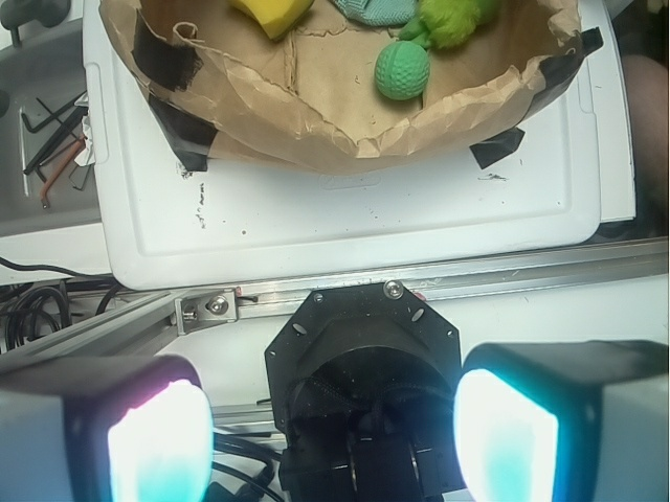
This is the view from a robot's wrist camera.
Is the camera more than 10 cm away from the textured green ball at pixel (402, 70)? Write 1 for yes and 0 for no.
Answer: 1
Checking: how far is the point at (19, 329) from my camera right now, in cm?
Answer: 30.9 cm or so.
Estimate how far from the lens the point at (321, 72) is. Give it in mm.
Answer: It's about 256 mm away.
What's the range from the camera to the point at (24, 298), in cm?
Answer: Close to 30.9 cm.
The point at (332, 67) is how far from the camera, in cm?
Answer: Around 25.5 cm.
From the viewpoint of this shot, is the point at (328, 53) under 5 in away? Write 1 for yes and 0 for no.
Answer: 0
